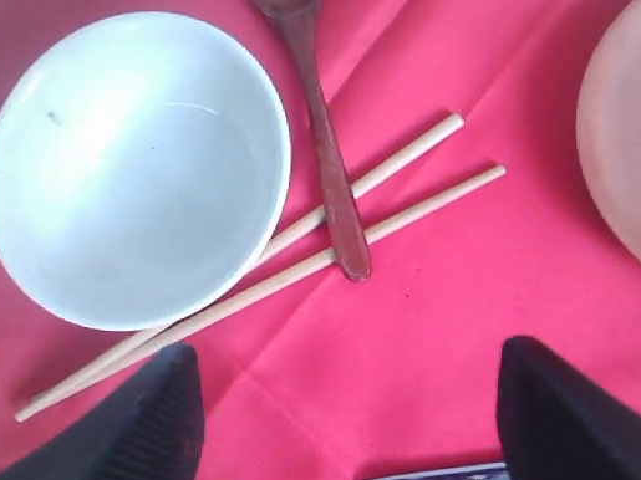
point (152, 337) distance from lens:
0.284 metres
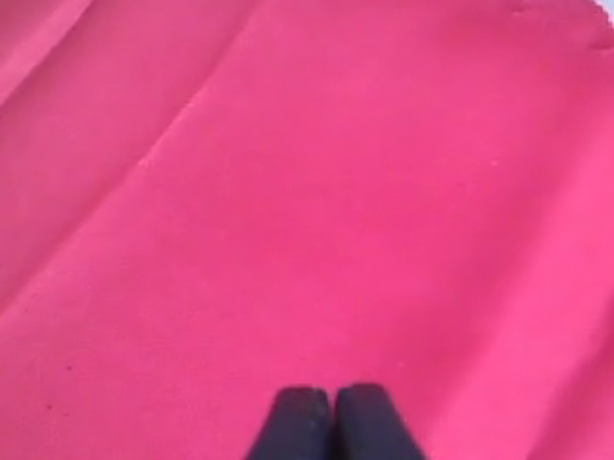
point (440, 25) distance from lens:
0.335 metres
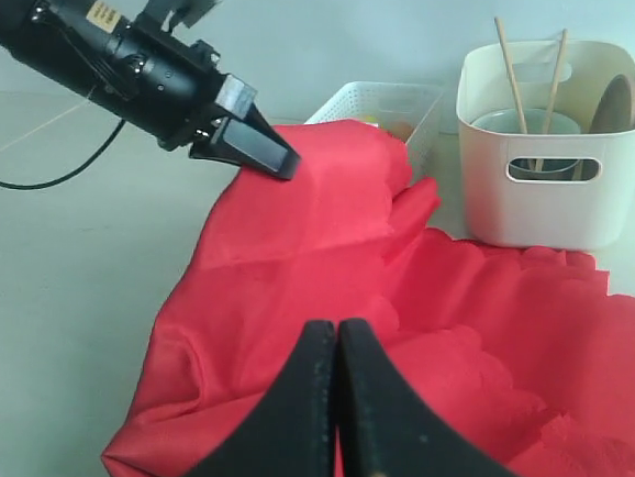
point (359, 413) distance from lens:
0.082 metres
